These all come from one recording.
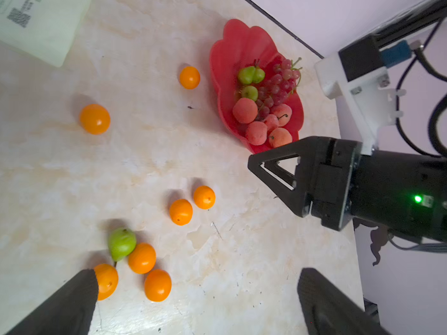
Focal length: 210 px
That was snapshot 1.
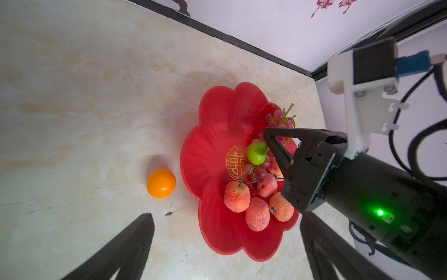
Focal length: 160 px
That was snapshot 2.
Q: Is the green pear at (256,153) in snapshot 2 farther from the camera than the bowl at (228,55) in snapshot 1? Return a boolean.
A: False
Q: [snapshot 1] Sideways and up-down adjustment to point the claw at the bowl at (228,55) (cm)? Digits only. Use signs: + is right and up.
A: [6.7, 7.4]
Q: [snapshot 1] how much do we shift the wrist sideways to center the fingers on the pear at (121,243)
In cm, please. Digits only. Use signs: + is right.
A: -7.9
